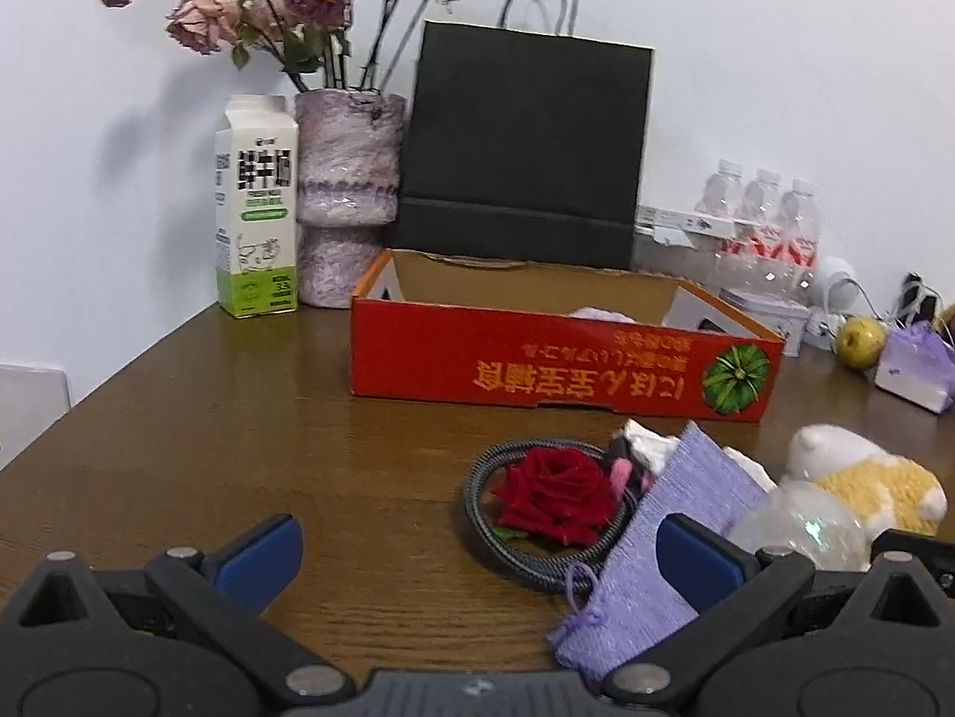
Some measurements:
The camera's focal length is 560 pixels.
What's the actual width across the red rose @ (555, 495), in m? ~0.052 m
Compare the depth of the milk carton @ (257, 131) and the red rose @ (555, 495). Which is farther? The milk carton
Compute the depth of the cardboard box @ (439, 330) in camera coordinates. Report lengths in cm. ~36.9 cm
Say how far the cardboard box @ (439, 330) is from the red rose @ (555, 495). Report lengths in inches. ~6.4 in
